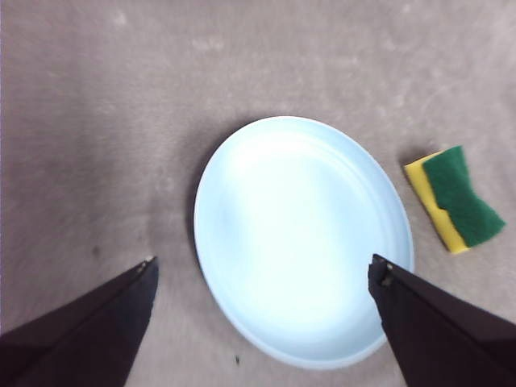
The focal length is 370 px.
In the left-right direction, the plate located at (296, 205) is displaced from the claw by 1.1 inches to the right.
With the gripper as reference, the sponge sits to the right.
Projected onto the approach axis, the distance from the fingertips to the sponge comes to 8.9 inches.
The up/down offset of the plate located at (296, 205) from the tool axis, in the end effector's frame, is 2.0 inches down.
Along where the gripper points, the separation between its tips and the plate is 7.2 inches.
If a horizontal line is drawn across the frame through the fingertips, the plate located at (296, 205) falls above it.
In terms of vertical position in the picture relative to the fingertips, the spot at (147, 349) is further down.
